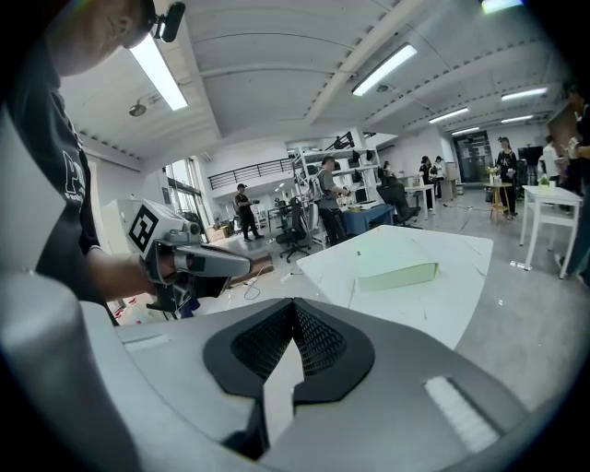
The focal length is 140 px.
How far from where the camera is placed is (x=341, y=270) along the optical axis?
55.2 centimetres

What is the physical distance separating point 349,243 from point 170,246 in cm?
81.2

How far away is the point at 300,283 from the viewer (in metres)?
1.820

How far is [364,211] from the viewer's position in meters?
2.016

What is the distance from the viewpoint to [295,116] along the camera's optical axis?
2.559 meters

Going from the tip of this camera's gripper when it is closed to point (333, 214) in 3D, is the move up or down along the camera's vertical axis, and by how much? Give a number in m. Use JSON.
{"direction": "up", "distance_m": 0.295}

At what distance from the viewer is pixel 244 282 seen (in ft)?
7.092

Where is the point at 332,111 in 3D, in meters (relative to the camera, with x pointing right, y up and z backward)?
(0.843, 2.724, -2.538)

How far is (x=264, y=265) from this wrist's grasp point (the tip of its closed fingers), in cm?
249.0

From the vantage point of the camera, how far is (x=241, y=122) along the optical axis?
222.8cm

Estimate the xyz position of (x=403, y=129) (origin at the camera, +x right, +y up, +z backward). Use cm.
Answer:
(381.3, 357.6, -351.8)

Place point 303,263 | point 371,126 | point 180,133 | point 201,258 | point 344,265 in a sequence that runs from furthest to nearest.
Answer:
point 371,126 → point 180,133 → point 303,263 → point 344,265 → point 201,258

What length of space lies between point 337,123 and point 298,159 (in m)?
1.635

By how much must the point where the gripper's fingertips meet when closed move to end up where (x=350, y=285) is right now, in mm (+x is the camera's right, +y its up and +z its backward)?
(199, -136, -338)

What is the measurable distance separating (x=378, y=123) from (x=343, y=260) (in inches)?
191.41

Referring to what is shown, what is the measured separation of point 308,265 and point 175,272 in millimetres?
574

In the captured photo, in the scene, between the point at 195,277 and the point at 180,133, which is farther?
the point at 180,133

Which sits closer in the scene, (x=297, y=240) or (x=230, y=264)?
(x=230, y=264)

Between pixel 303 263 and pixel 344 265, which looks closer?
pixel 344 265

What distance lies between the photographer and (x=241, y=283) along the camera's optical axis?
2.142 metres

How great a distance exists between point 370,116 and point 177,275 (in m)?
4.789

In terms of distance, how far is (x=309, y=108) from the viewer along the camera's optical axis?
92.05 inches

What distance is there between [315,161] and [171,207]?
3.976 meters

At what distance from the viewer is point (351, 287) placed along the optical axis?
1.421 feet

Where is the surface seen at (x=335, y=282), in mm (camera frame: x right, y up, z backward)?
(147, -191, -485)

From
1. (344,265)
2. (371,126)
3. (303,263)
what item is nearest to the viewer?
(344,265)

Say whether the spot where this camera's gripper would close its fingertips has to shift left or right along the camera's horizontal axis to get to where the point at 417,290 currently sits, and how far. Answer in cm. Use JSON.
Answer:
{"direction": "right", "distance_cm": 36.2}
